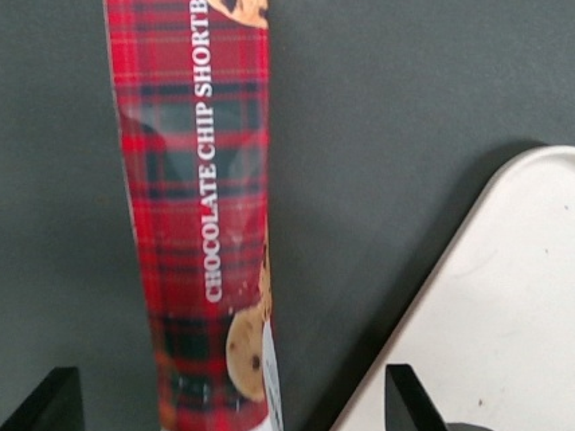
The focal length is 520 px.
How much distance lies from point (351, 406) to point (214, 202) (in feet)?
0.536

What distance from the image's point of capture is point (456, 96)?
22.8 cm

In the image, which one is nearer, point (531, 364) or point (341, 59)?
point (341, 59)

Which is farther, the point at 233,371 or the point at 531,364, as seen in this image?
the point at 531,364

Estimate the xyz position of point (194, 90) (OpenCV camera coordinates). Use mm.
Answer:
(-23, -30, 125)

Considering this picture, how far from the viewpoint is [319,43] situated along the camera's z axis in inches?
8.37

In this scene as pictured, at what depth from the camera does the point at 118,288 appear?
0.749ft

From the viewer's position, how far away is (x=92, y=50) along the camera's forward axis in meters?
0.200

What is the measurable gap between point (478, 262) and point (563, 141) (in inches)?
2.65

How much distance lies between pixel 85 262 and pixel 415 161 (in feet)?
0.497

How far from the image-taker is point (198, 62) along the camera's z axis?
4.89 inches

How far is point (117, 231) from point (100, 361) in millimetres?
64

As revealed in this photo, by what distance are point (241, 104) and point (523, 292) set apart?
0.623 feet

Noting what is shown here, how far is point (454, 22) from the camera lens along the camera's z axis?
21.9 cm

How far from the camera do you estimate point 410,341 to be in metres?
0.254

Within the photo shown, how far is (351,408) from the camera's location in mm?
255

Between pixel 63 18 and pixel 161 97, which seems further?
pixel 63 18

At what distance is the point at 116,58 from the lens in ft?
0.405

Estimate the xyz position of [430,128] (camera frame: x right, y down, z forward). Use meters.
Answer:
(0.063, -0.038, 0.230)

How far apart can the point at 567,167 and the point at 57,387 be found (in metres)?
0.227

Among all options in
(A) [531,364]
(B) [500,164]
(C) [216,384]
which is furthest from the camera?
(A) [531,364]

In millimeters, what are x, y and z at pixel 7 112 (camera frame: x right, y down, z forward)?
(-111, -41, 201)

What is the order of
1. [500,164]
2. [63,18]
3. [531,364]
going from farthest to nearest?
[531,364] > [500,164] > [63,18]
